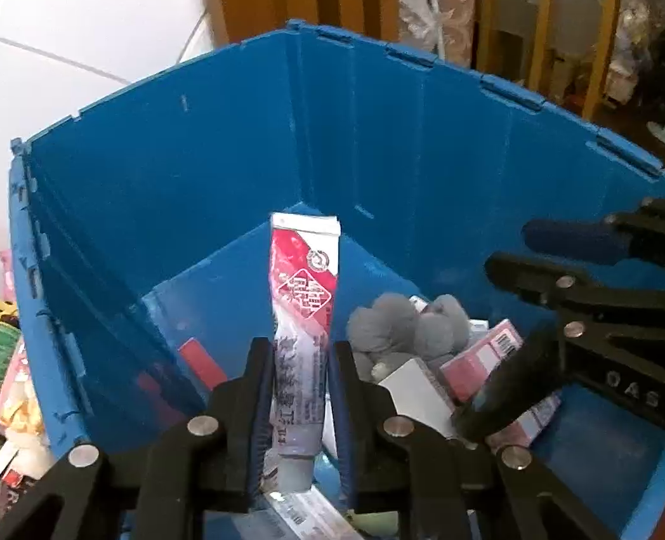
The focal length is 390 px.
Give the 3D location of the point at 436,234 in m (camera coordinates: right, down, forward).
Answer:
(0.126, -0.042, 0.460)

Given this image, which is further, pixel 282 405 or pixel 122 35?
pixel 122 35

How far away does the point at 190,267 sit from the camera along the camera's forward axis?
57.9cm

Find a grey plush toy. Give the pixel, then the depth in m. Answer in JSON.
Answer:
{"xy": [399, 330], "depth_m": 0.415}

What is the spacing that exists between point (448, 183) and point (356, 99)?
0.15m

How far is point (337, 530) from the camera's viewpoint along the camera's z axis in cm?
31.4

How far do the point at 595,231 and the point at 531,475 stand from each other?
13.1 centimetres

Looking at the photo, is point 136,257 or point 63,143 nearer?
point 63,143

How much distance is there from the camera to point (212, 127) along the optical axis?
48.2 centimetres

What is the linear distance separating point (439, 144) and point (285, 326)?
32.9cm

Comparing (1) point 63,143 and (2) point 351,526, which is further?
(1) point 63,143

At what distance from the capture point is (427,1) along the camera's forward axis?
861 millimetres

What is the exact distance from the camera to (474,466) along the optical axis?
7.3 cm

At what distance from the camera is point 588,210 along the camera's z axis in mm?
289

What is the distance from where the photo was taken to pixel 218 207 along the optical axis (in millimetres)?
559

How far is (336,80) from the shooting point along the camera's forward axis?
0.45 m

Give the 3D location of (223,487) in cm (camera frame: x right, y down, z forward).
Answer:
(-2.1, 4.3, 6.7)

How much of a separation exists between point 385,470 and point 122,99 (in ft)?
1.53
